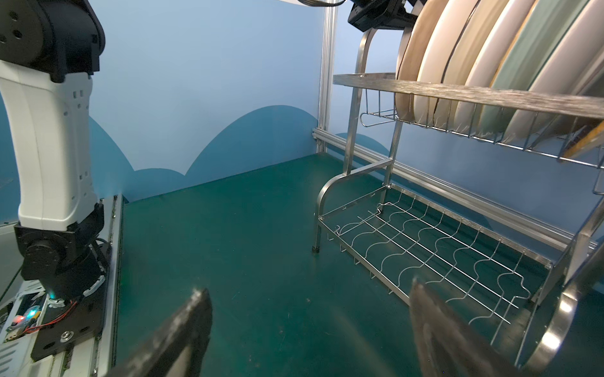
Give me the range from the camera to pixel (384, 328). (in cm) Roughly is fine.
around 35 centimetres

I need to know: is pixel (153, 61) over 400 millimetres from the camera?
yes

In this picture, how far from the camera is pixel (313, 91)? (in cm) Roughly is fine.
around 84 centimetres

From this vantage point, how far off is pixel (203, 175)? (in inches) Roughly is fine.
around 29 inches

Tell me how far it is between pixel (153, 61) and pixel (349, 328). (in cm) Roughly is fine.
around 71 centimetres

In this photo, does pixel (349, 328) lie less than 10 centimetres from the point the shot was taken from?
no

